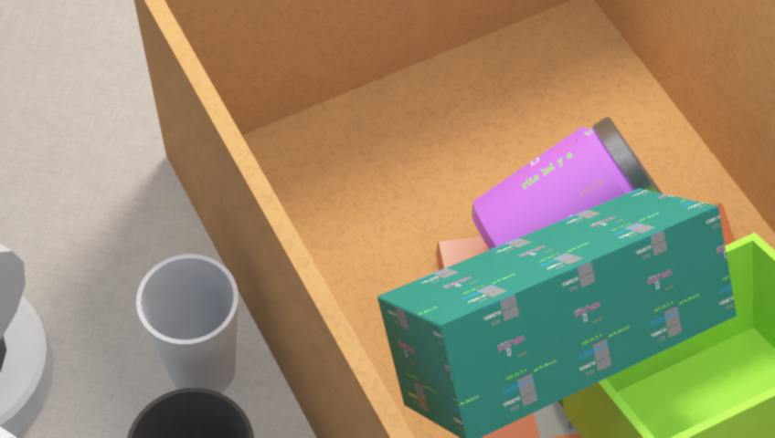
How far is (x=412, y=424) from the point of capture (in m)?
0.957

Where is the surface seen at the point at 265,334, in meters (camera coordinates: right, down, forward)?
(-0.088, 0.083, 0.976)

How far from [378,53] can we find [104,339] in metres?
0.312

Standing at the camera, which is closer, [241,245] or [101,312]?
[241,245]

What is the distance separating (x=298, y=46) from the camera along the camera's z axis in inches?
40.19

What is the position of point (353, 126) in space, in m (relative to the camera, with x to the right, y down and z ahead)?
(-0.028, -0.075, 1.087)

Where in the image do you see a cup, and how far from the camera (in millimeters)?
(191, 313), 951 millimeters

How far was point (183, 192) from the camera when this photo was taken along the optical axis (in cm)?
105.5

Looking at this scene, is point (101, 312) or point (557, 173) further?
point (101, 312)

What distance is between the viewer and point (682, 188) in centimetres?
106.5

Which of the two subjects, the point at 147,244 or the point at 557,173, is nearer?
the point at 557,173

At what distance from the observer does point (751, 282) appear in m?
0.906

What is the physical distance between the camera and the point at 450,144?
1081 mm

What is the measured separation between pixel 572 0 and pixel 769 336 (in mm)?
376

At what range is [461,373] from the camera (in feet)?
2.369

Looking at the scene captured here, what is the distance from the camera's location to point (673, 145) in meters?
1.086

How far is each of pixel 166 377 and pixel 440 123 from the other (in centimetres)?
30.2
